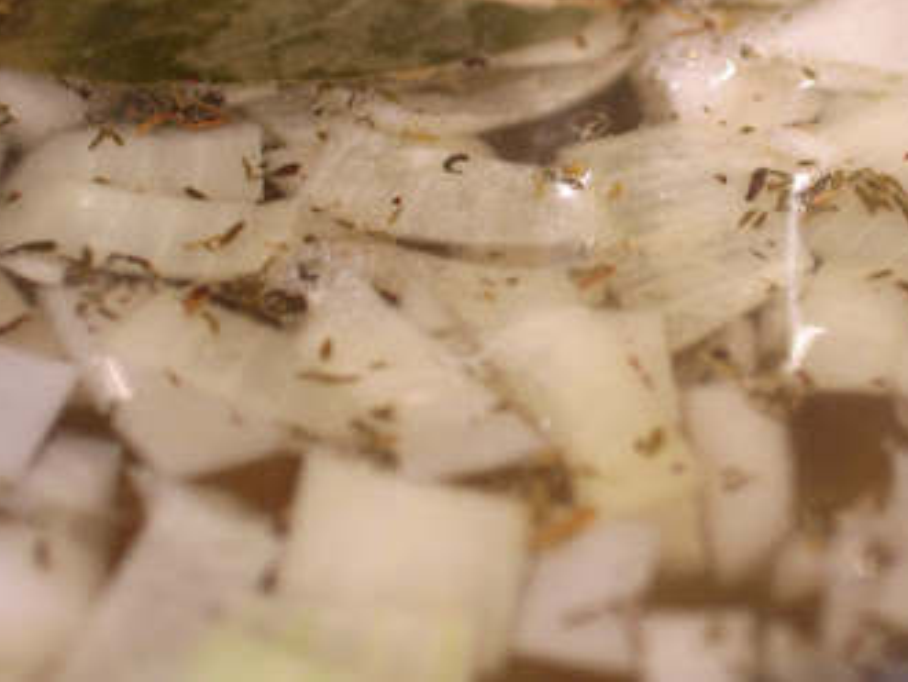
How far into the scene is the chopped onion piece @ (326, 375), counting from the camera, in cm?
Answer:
21.3
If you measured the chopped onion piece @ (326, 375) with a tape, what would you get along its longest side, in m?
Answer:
0.036
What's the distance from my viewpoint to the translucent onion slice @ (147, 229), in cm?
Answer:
22.5
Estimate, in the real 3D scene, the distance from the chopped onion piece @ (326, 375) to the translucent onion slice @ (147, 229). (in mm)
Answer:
26
